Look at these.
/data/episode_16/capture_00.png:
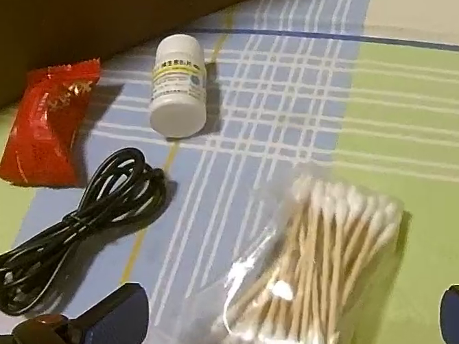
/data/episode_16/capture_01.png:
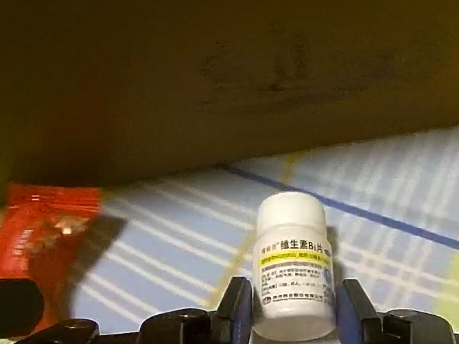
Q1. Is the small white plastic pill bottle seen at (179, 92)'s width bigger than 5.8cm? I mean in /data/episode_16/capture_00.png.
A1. No.

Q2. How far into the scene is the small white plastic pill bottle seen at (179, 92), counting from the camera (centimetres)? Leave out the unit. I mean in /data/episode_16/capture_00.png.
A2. 22.6

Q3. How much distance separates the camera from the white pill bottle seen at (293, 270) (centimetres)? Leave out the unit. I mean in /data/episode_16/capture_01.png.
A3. 13.6

